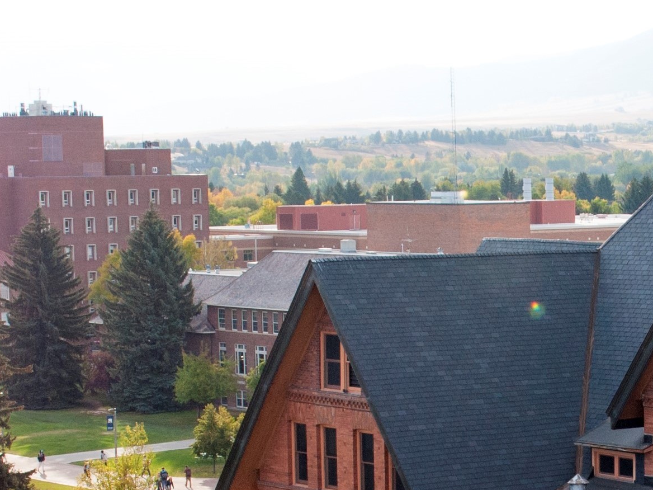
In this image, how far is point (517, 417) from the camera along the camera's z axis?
40266 mm

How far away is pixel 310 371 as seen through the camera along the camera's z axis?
42.8 meters

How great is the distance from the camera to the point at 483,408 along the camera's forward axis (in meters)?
40.1

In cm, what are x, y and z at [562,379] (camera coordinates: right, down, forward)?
(561, 319, 4131)

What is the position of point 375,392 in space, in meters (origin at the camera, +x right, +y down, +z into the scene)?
(1.12, 3.33, 39.58)

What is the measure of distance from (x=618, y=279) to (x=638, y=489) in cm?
667

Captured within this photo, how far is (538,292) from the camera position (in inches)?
1682

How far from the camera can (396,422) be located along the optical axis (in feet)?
129

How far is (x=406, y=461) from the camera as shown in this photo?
128 feet

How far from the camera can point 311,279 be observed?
1597 inches

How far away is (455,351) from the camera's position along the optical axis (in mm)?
40867

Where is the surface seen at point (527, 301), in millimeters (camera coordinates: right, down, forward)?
(4896, 1363, 42487)

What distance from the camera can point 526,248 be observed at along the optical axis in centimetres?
4880
